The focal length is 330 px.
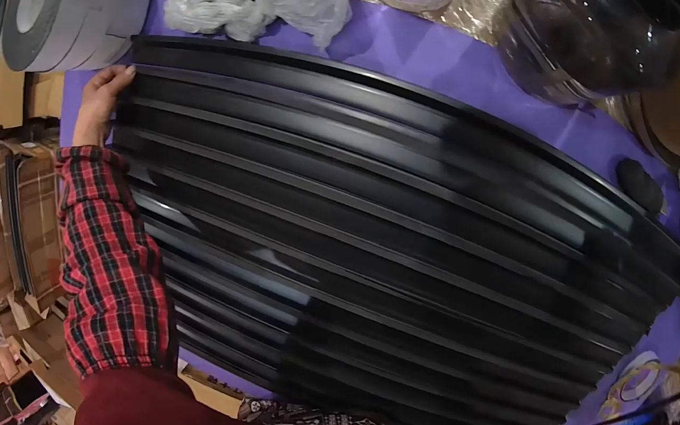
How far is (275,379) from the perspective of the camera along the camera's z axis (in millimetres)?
447

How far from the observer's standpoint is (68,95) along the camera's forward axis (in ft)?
1.26

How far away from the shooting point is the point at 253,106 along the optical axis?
32.5 cm

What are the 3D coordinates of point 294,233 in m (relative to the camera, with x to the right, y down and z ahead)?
(-0.049, 0.024, 0.359)

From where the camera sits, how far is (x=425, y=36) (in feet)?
0.92

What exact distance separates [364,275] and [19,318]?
8.228ft

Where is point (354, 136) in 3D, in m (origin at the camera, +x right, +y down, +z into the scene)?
(0.015, -0.073, 0.314)

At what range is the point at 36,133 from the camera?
1.11 meters

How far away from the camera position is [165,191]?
0.38 meters

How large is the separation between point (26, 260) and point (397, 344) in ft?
5.83

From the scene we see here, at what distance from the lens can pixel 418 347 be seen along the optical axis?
1.190ft

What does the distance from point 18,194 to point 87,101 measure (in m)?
1.21

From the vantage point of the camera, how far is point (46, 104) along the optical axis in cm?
102.3

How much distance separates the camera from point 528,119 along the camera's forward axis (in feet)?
0.91

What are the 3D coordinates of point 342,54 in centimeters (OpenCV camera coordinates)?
(0.6, -15.8, 30.3)

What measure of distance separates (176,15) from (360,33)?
0.18 meters
